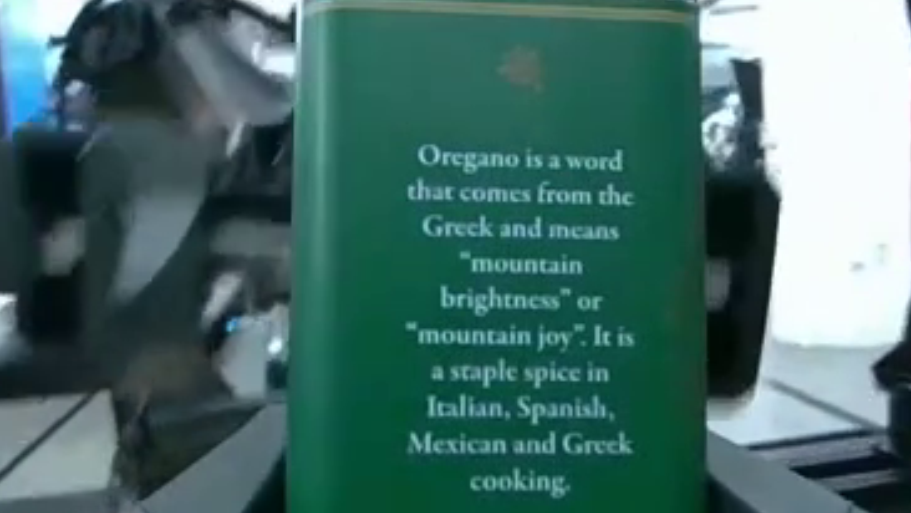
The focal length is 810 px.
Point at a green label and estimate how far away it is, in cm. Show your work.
Position in the image: (499, 451)
Endpoints: (295, 319), (704, 328)
Apparent span = √((704 − 295)² + (328 − 319)²) = 409 px
True span ≈ 4.2 cm
Distance = focal length × true span / apparent span = 810 × 4.2 / 409 = 8.3 cm
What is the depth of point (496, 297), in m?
0.08
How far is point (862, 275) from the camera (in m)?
3.57
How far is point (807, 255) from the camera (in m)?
3.69
